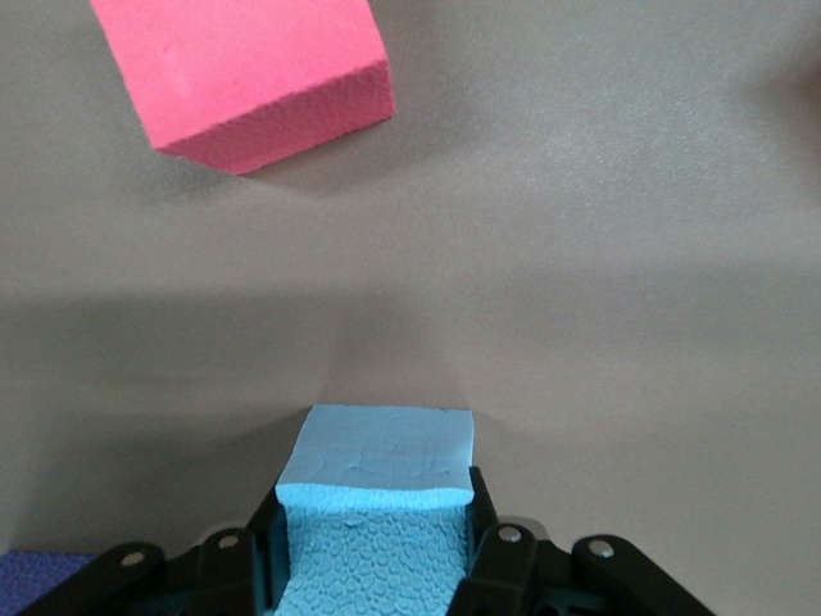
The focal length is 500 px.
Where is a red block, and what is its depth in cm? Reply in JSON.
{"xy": [240, 84], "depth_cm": 11.1}
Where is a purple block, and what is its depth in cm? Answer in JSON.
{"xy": [30, 574], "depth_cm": 19.1}
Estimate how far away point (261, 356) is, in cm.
18.2
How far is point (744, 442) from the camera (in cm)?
18.8
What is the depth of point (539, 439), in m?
0.188
